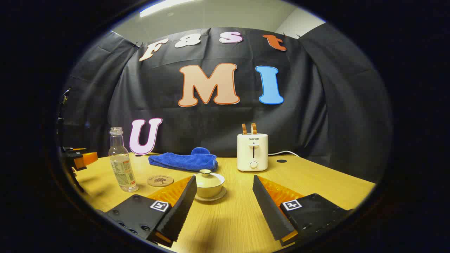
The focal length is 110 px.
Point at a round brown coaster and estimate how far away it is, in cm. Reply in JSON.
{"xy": [160, 180], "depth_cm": 31.3}
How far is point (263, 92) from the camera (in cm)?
68.3
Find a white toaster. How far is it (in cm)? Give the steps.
Pixel: (252, 151)
Opposite edges: (237, 152), (268, 152)
Apparent span = 268 − 237 = 31 px
Physical span ≈ 12.9 cm
Depth = focal length × physical span ÷ apparent span = 110 × 12.9 ÷ 31 = 45.8 cm
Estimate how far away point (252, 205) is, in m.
0.205
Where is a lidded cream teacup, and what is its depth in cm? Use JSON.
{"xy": [209, 184], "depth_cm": 22.7}
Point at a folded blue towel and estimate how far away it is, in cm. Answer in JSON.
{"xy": [184, 160], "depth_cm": 49.9}
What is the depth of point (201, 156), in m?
0.523
